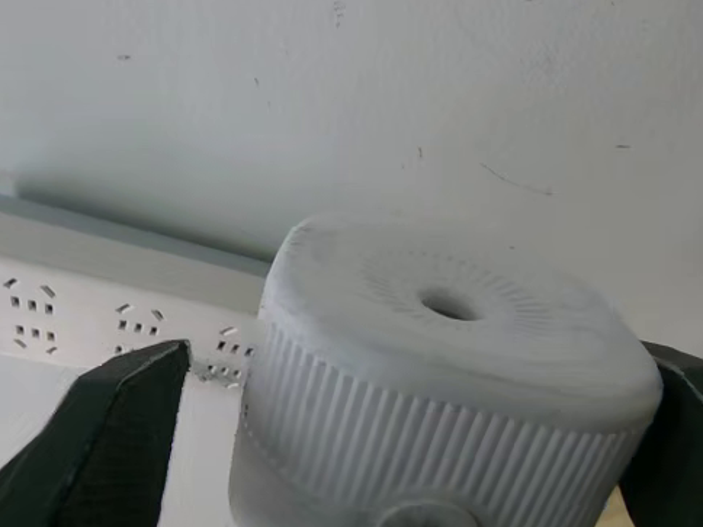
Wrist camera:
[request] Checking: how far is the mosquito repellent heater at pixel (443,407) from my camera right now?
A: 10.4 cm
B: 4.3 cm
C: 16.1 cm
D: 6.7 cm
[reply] D
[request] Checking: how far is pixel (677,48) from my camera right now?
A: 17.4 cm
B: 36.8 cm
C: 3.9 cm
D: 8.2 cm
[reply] A
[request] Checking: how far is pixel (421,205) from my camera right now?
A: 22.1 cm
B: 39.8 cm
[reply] A
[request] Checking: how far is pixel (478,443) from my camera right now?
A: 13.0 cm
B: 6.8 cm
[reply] B
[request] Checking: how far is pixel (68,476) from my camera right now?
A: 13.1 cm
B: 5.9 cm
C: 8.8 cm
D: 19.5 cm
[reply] B
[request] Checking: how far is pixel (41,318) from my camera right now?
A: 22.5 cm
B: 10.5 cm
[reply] A
